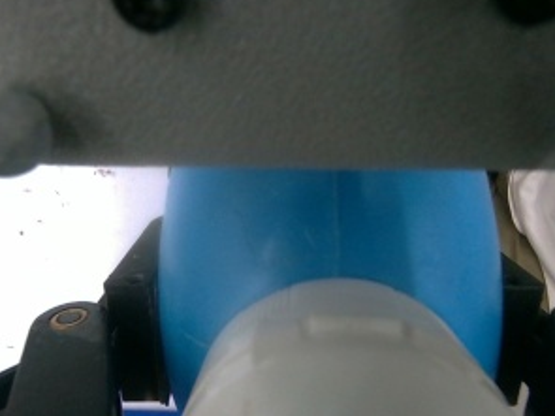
> As seen in the photo, which lies farther from the camera: point (x=448, y=183) or the whitish cap at (x=345, y=362)?
Point (x=448, y=183).
> Check whether point (x=44, y=296) lies at a greater depth than point (x=420, y=230).
Yes.
> am i right that point (x=239, y=16) is further from camera than point (x=166, y=377)
No.
> What's the camera depth reading for point (x=523, y=292) (mm)?
About 80 millimeters.
> I'd like to know the distance between point (x=166, y=377) and the whitish cap at (x=345, y=362). Give it in mm.
About 45 millimeters.
> distance point (x=44, y=296) and point (x=121, y=330)
Give it in mm.
About 269 millimeters.
> distance camera point (x=121, y=330)
Give it in mm.
About 78 millimeters.
> Say how far point (x=448, y=183) is from point (x=239, y=16). Give it in mm.
About 54 millimeters.
